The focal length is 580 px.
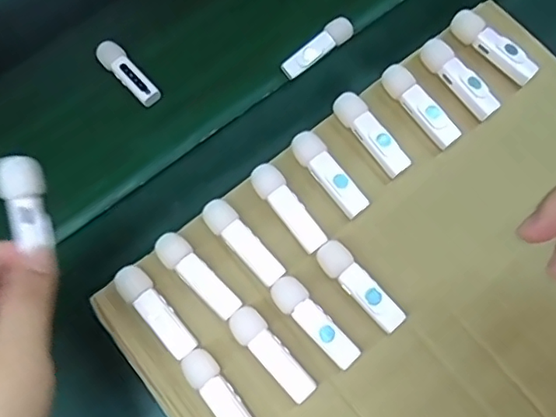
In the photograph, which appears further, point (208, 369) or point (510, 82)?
point (510, 82)

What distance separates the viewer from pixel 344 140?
1.277 feet

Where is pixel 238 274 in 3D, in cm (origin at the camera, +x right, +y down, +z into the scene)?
(-2.5, 4.1, 36.7)

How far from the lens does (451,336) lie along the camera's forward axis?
0.351 meters

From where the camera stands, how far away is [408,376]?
347 millimetres

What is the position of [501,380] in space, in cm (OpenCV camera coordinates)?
(13.3, 10.2, 34.2)

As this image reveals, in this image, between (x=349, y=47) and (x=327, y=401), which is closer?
(x=327, y=401)

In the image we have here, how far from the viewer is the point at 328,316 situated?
350 mm

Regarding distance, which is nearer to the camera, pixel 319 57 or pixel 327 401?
pixel 327 401

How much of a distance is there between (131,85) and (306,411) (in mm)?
280

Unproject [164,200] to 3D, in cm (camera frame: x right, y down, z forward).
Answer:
(-8.4, -0.6, 43.6)

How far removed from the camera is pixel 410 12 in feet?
1.536

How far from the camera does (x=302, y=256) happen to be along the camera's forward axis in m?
0.364

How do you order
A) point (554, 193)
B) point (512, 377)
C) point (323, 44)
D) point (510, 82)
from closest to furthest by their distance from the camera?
point (554, 193)
point (512, 377)
point (510, 82)
point (323, 44)

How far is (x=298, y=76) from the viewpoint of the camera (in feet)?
1.514

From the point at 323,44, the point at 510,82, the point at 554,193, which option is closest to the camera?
the point at 554,193

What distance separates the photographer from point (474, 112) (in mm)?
381

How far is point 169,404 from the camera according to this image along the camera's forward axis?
34.9 centimetres

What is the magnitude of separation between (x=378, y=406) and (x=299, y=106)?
23.1 cm

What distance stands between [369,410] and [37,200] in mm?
219

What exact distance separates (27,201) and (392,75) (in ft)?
0.776

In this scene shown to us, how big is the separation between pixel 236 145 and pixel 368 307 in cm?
17.7

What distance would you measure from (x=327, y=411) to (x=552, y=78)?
263 mm
